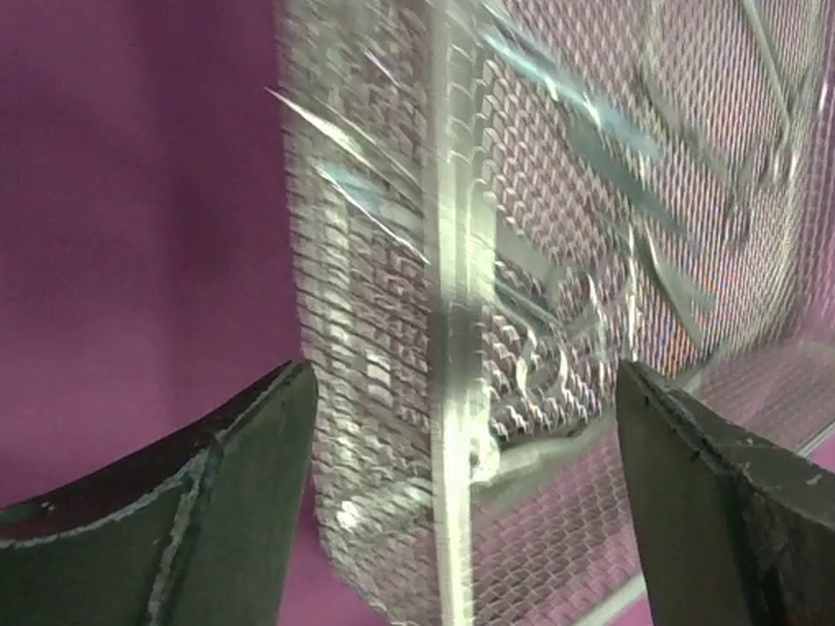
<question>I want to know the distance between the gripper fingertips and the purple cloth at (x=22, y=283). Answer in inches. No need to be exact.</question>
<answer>About 4 inches.</answer>
